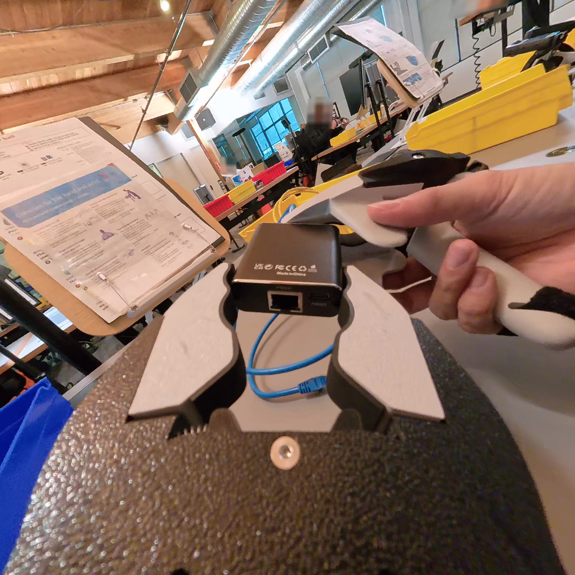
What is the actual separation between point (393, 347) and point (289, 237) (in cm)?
8.1

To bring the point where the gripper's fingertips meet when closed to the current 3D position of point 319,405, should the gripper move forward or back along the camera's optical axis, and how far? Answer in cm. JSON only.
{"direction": "forward", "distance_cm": 8.3}

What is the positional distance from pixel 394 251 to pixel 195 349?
6.14 inches

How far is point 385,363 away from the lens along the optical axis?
72 mm

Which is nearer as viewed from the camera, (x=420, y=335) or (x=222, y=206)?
(x=420, y=335)

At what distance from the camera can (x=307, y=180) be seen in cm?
474.3

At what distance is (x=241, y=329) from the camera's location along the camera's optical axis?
40.8 centimetres

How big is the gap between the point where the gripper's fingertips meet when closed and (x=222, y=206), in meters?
2.01

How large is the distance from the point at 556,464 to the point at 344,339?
0.16 metres

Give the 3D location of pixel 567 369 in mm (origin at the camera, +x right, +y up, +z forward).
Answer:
(188, -55, 162)

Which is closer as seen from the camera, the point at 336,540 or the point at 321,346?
the point at 336,540

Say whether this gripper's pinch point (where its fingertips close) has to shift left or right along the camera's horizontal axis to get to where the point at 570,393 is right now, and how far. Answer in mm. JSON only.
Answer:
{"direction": "right", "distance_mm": 179}

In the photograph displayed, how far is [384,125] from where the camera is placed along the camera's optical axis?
328.4cm

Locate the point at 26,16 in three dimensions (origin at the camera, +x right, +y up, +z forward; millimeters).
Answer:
(-2985, 3095, 2756)

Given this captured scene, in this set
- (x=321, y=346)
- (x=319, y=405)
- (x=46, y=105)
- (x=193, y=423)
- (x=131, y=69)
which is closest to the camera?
(x=193, y=423)

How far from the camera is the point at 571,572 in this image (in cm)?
10.5

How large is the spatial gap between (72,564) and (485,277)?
16.6 cm

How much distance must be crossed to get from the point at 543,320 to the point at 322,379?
16.4cm

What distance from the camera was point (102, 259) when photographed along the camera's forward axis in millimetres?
446

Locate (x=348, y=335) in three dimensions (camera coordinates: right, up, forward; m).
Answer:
(0.020, -0.016, 0.081)

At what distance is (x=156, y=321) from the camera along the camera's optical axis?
0.09 metres

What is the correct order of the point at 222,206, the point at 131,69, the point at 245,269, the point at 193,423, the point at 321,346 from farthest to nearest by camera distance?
the point at 131,69
the point at 222,206
the point at 321,346
the point at 245,269
the point at 193,423

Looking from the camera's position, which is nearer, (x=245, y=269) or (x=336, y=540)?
(x=336, y=540)

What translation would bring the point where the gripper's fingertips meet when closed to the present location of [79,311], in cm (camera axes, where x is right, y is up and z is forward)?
(-34.8, -5.1, 26.1)

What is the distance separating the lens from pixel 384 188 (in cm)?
14.7

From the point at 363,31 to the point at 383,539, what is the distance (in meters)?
1.49

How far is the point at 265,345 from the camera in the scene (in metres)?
0.34
